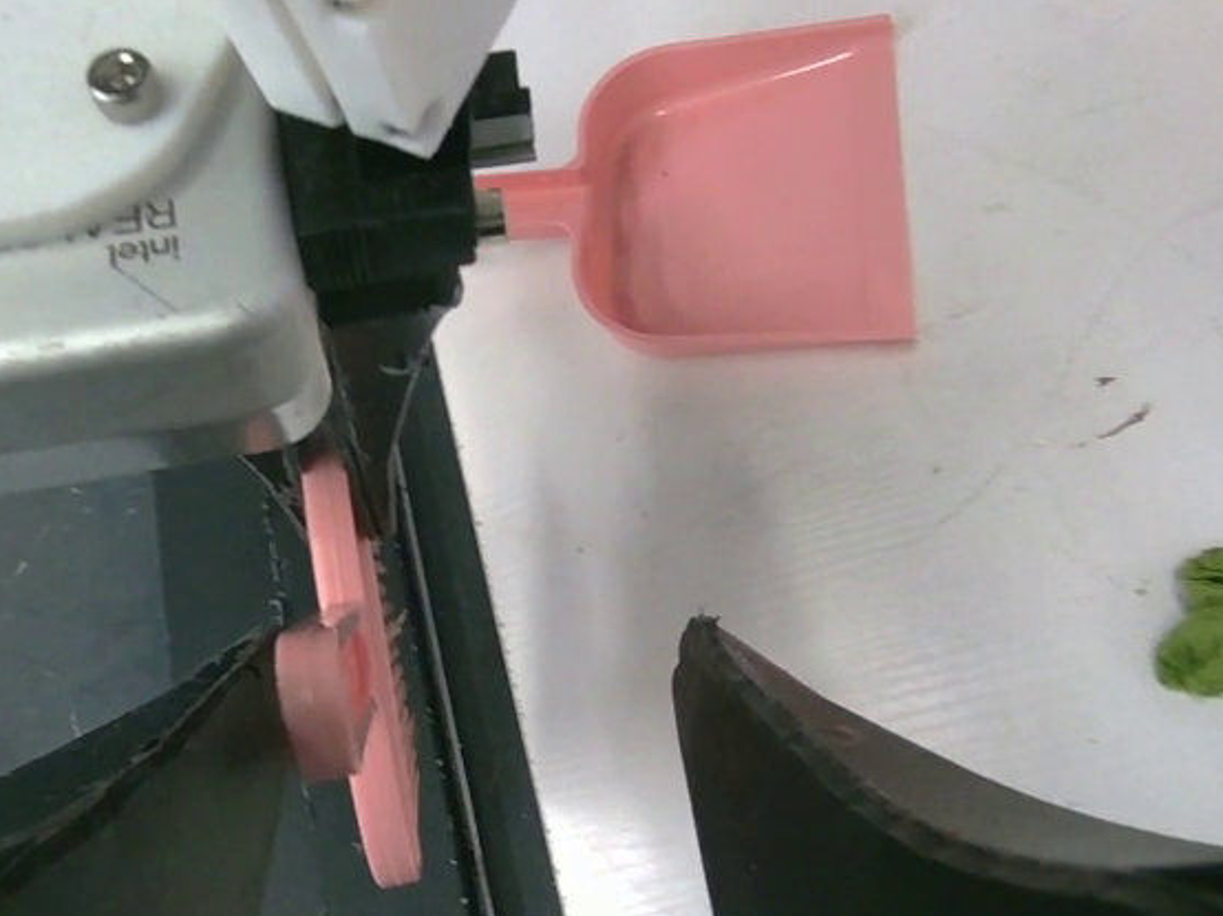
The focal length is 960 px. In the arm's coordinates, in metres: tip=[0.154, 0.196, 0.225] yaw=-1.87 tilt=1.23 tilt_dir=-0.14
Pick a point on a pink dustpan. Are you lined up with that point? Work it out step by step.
Pink dustpan: pixel (729, 197)
Spot straight below the gripper: (741, 752)
Error right in the picture: about 0.014 m
Error up in the picture: about 0.223 m
Picture right, in the arm's axes = (cos(yaw), sin(yaw)) = (cos(-1.87), sin(-1.87)) = (-0.295, -0.956)
Picture up, in the arm's axes = (-sin(yaw), cos(yaw)) = (0.956, -0.295)
Move = error right * picture right + error up * picture up = 0.014 * (-0.295, -0.956) + 0.223 * (0.956, -0.295) = (0.209, -0.079) m
Target = tip + move = (0.154, 0.196) + (0.209, -0.079) = (0.363, 0.117) m
Length of the move = sqrt(0.209^2 + (-0.079)^2) = 0.223 m
Lined up (within 0.02 m)? 0.223 >= 0.02, so no
